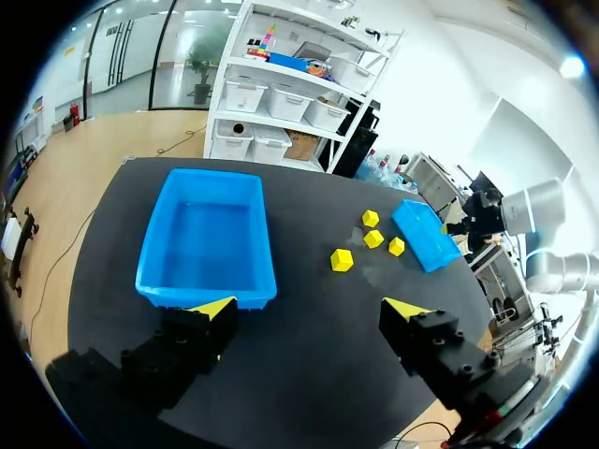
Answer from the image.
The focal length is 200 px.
**Question:** Say the depth of pixel (369, 269).
a. 15.7 in
b. 7.5 in
c. 1.7 in
d. 3.6 in
**Answer:** a.

**Question:** Looking from the camera, how much further away is pixel (390, 149) than pixel (256, 329)?
a. 77.5 in
b. 344.9 in
c. 163.5 in
d. 727.4 in
**Answer:** a.

**Question:** How much distance lies between pixel (249, 103) and pixel (437, 204), point to point?
a. 112.0 in
b. 35.3 in
c. 76.2 in
d. 51.9 in
**Answer:** a.

